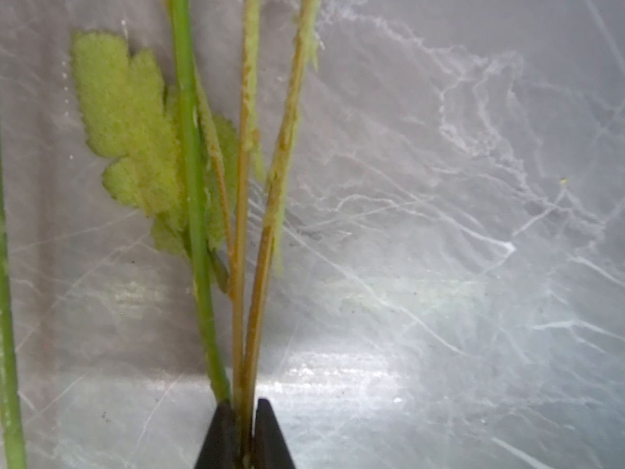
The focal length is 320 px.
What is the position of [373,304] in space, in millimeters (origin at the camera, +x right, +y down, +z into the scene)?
(19, 22, 115)

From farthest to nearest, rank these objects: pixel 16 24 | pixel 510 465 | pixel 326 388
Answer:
pixel 510 465
pixel 326 388
pixel 16 24

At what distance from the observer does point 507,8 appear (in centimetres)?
10.7

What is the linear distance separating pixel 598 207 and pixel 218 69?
0.127 m

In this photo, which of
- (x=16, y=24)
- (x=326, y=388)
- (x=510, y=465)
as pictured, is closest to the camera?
(x=16, y=24)

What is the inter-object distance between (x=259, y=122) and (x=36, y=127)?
2.65 inches

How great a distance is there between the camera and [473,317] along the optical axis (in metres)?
0.124

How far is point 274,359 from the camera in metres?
0.111

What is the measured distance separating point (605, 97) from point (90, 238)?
0.163 m

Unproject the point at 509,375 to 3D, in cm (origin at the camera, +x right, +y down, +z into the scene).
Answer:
(6.6, 4.6, 13.1)

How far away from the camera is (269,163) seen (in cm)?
9.9

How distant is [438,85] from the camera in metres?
0.107

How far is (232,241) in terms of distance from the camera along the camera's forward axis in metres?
0.099

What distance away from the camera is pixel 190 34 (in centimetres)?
8.7

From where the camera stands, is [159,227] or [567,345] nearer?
[159,227]

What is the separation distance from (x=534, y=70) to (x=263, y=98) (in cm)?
8.1

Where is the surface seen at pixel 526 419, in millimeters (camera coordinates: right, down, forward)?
(74, 62, 136)

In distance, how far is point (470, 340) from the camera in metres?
0.125

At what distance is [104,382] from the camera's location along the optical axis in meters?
0.099

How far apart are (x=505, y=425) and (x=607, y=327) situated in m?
0.046

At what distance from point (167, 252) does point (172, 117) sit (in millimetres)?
39

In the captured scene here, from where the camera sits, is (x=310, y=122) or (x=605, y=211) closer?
(x=310, y=122)

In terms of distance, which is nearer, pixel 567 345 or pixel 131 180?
pixel 131 180
